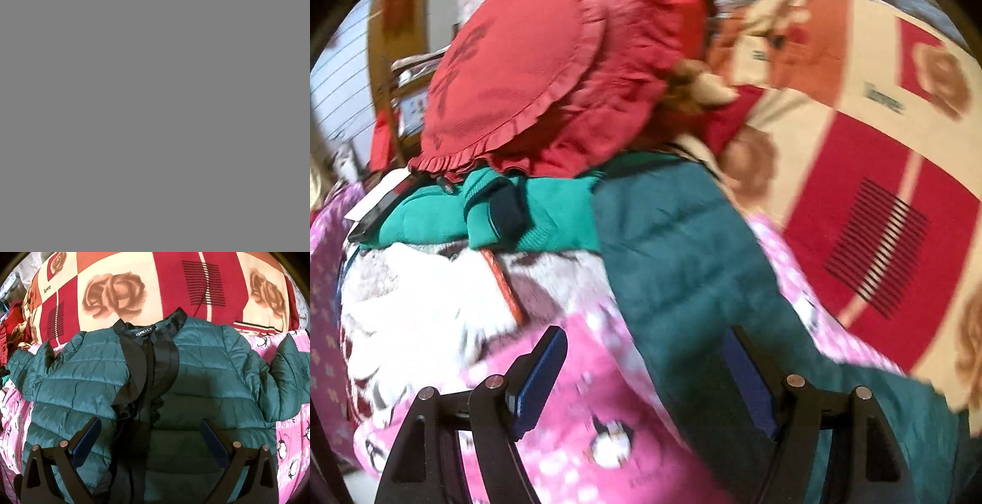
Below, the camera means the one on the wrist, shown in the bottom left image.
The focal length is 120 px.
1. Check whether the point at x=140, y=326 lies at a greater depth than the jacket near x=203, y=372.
Yes.
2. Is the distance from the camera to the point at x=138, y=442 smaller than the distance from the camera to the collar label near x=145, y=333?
Yes.
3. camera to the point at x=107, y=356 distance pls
20.5 cm.
